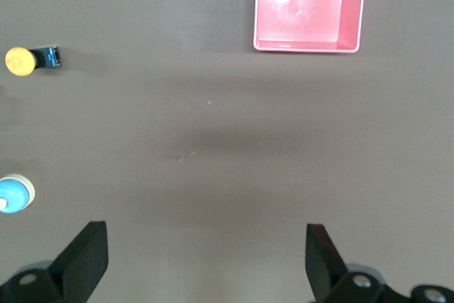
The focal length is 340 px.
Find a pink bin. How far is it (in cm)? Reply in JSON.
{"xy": [309, 6], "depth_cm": 50.9}
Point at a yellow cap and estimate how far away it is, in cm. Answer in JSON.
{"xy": [18, 59], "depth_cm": 45.4}
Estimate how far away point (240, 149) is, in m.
0.567
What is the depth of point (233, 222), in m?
0.600
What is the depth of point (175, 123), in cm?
55.5
